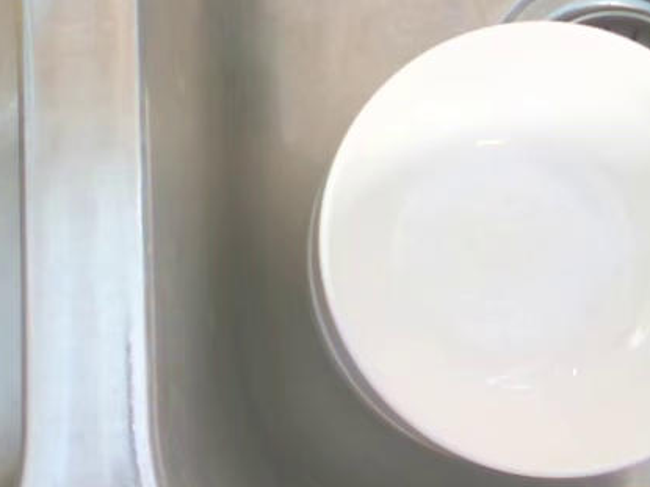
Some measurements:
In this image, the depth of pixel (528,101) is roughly 287 mm.
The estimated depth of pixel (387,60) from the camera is 416 mm.
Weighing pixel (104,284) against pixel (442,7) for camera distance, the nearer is pixel (104,284).
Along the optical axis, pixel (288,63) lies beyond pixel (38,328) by 182 mm.
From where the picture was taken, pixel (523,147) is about 292 mm away.
